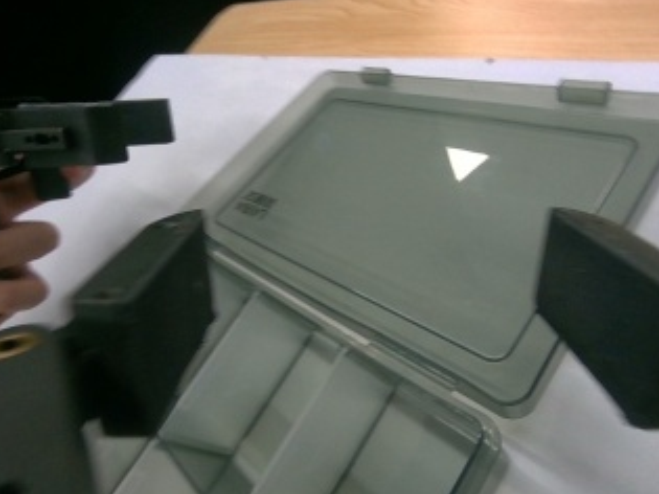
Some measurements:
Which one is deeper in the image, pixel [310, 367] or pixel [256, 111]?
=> pixel [256, 111]
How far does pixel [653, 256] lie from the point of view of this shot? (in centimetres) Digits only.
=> 7.3
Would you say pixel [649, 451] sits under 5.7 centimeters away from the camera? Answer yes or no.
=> no
